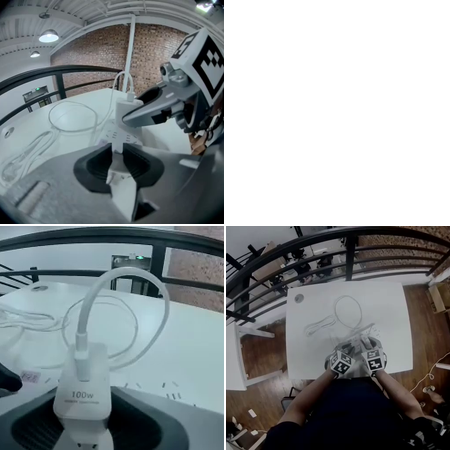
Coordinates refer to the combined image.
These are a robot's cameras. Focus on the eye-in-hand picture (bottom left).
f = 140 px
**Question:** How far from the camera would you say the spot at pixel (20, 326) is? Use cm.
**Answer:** Looks like 24.0 cm.

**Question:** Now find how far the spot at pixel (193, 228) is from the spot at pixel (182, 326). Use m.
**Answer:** Best guess: 4.125 m.

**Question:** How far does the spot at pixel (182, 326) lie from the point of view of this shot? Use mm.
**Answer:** Looks like 293 mm.

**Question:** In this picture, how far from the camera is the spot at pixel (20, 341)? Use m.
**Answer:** Maybe 0.212 m.

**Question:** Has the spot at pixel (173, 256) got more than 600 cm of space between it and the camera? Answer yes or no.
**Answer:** No.

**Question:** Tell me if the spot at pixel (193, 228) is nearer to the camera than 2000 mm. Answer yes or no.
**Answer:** No.

